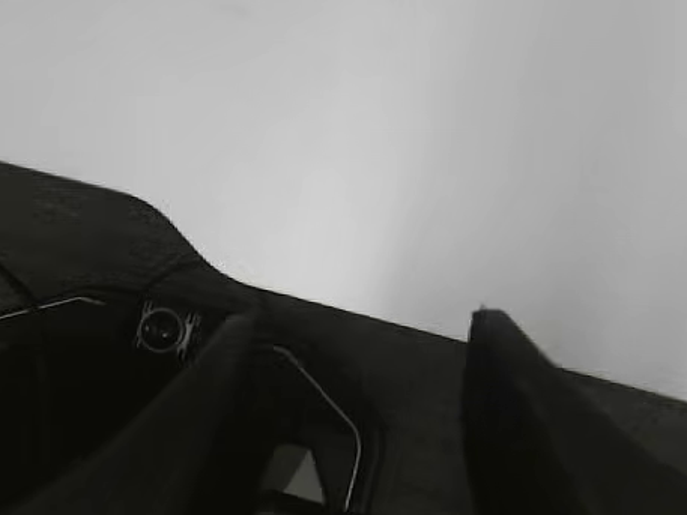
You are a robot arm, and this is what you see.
(1) I need to know which is nearer the camera, pixel x=493, y=491 or pixel x=684, y=173.
Solution: pixel x=493, y=491
(2) Camera-to-pixel x=436, y=317 range? [centimeters] Round it.
Solution: 30cm
(3) Which is the more distant of pixel x=581, y=325 and pixel x=194, y=479?
Solution: pixel x=581, y=325
(4) What's the z-distance of pixel x=495, y=81 from the camera? [centimeters] Round it.
Solution: 31cm
(5) What's the distance from my viewpoint to pixel x=369, y=257? [centimeters] Round it.
Solution: 31cm
